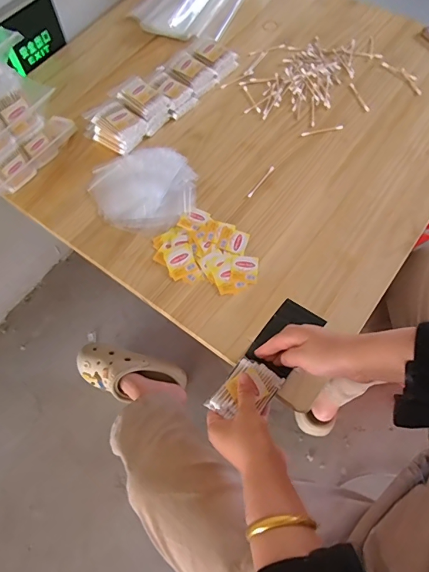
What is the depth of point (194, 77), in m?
0.739
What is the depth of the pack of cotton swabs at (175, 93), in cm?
74.1
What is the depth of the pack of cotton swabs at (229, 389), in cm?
51.2
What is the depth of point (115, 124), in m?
0.671
